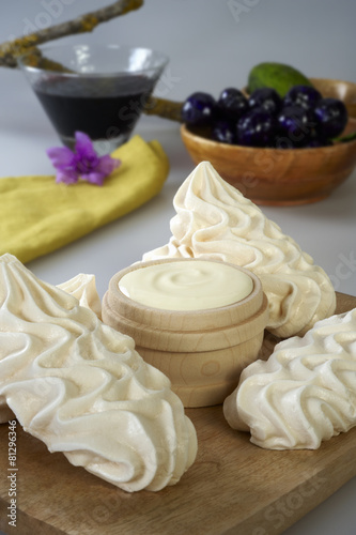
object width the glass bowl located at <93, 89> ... 9.1 cm
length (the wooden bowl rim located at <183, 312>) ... 6.9 cm
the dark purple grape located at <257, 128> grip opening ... 2.5 cm
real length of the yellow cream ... 6.0 cm
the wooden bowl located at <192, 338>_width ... 7.0 cm
